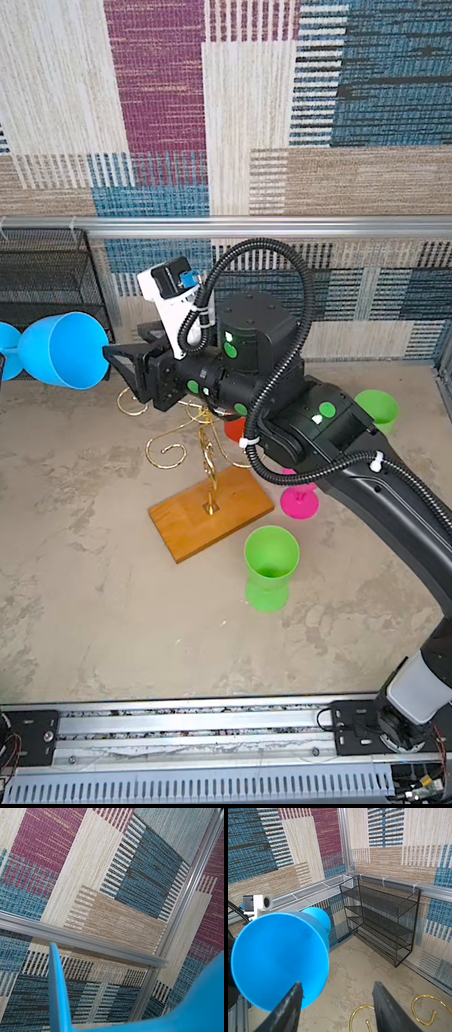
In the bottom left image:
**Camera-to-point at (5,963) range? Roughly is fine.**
55 centimetres

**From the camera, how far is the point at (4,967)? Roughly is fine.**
55 centimetres

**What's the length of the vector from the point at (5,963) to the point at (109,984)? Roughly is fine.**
41 centimetres

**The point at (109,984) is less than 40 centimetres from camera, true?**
Nope

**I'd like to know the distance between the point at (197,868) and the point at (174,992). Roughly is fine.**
44 centimetres

